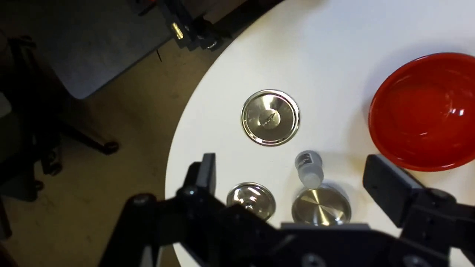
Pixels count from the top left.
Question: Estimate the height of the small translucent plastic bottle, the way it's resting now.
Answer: 3.1 inches

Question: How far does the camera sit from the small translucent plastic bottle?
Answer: 16.7 inches

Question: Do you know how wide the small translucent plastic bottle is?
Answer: 1.4 inches

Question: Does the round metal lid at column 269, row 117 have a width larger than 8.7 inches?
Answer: No

